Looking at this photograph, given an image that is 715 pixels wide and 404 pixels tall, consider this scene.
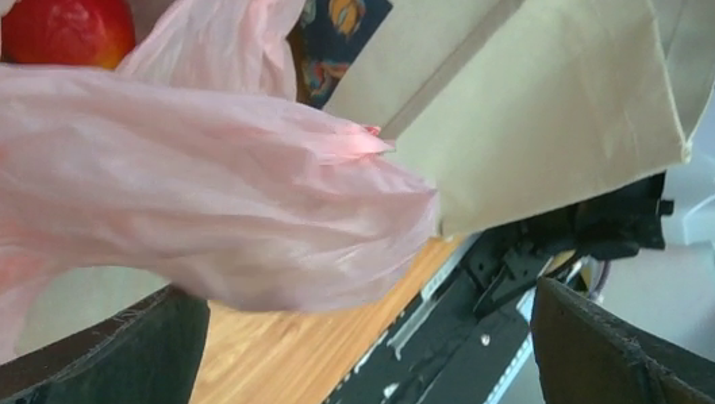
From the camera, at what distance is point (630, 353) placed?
93 mm

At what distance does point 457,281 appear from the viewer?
51.4cm

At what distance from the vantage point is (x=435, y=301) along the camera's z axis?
1.632 feet

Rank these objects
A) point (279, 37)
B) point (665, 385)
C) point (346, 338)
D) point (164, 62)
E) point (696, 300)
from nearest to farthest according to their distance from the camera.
point (665, 385), point (164, 62), point (279, 37), point (346, 338), point (696, 300)

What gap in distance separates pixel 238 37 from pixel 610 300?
1.660 feet

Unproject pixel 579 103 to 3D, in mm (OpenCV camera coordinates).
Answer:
(118, -52, 308)

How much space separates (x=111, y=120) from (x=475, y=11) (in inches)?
8.51

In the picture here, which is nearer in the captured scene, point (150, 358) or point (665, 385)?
point (665, 385)

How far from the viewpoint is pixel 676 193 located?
1.415ft

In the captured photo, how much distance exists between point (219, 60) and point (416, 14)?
0.120m

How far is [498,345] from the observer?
1.708 ft

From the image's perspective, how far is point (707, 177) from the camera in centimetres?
42.4

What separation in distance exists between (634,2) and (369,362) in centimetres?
31.0

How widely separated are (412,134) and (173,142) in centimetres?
22.9

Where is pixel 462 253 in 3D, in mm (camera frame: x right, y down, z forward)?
(95, 46, 523)

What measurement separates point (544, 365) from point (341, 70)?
0.279 m

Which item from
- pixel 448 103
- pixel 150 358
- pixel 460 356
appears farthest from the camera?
pixel 460 356

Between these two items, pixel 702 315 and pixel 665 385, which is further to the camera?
pixel 702 315

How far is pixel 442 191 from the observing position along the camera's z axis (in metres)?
0.403

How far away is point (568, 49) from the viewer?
29.6 centimetres

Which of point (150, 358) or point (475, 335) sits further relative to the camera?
point (475, 335)

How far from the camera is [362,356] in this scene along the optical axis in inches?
17.87

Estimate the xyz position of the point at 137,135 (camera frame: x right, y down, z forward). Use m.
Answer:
(-0.058, -0.017, 0.155)
